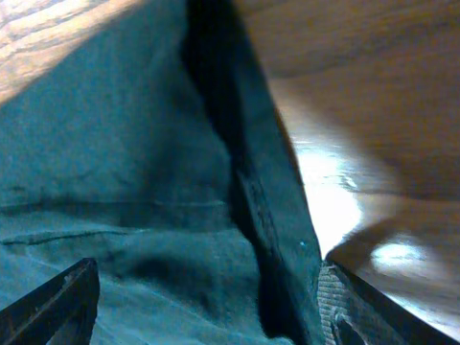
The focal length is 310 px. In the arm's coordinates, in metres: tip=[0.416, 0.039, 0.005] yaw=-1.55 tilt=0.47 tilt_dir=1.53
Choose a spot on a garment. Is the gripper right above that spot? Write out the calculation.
Garment: pixel (126, 169)
Spot straight below the gripper: (228, 256)
Offset right in the image ~ -0.044 m
Offset up in the image ~ 0.024 m
Image right, in the arm's axes = (cos(yaw), sin(yaw)) = (cos(-1.55), sin(-1.55)) = (0.021, -1.000)
Image up, in the arm's axes = (-sin(yaw), cos(yaw)) = (1.000, 0.021)
Move = offset right * image right + offset up * image up = -0.044 * (0.021, -1.000) + 0.024 * (1.000, 0.021) = (0.023, 0.045) m
Target = tip + move = (0.416, 0.039) + (0.023, 0.045) = (0.439, 0.084) m
Distance to move = sqrt(0.023**2 + 0.045**2) = 0.051 m
Lined up (within 0.02 m)? 0.051 >= 0.02, so no
